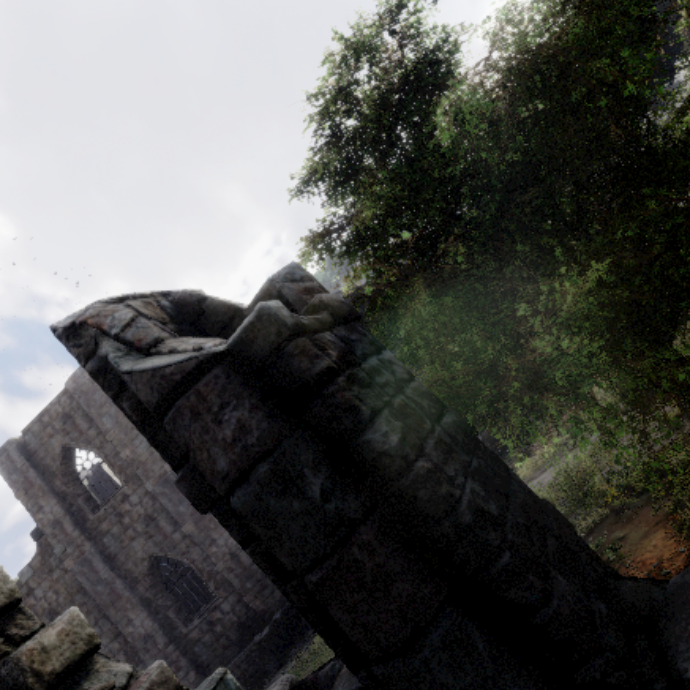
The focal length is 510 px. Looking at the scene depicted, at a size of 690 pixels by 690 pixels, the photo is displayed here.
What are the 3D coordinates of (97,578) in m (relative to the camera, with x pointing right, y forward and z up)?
(-10.08, 20.97, -9.46)

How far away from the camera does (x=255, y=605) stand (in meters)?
20.0

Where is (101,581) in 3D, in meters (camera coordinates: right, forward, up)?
(-9.86, 20.93, -9.57)

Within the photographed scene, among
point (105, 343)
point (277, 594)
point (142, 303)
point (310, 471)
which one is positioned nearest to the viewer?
point (310, 471)

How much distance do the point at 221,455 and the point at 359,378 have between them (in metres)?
0.95

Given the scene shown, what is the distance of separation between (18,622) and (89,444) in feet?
59.5

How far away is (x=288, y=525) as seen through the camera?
2799mm

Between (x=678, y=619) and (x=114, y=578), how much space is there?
2243 centimetres

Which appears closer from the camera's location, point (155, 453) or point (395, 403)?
point (395, 403)

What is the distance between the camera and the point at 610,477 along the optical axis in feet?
31.4

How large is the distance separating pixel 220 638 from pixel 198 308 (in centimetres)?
2034

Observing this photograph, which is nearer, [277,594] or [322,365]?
[322,365]

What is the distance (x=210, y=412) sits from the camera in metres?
2.91

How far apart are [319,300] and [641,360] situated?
8.15 ft

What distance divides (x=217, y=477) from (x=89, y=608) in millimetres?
23146

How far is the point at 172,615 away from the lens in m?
20.8

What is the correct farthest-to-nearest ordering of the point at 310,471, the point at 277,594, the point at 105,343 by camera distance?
the point at 277,594
the point at 105,343
the point at 310,471

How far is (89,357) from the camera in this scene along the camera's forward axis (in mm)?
3496

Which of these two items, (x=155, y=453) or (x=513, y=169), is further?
(x=155, y=453)

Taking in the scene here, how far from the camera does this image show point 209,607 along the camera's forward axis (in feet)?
67.7

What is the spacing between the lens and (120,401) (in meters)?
3.46

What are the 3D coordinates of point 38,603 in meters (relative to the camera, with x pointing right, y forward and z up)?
(-12.82, 21.65, -10.80)

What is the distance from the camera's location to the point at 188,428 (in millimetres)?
2954
